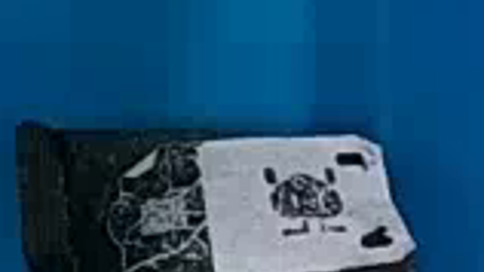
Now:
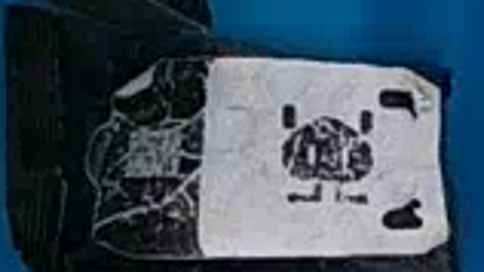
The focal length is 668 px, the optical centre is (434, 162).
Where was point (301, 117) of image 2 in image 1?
[280, 175]
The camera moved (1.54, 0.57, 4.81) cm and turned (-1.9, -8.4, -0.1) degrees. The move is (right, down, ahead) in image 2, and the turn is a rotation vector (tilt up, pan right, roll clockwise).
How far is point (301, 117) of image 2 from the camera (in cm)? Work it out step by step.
Match in image 1: (280, 175)
Lens distortion: small
Corrected for the turn = (280, 175) rotated by (1.9, 8.4, 0.1) degrees = (380, 153)
Disparity in x = 380 - 301 = 79 px
Pixels from centre = 380 - 434 = -54 px
Depth = (focal length * move right - pixels from centre * move ahead) / disparity = (668 * 1.54 - (-54) * 4.81) / 79 = (1028.72 - (-259.74)) / 79 = 1288.46 / 79 = 16.3 cm
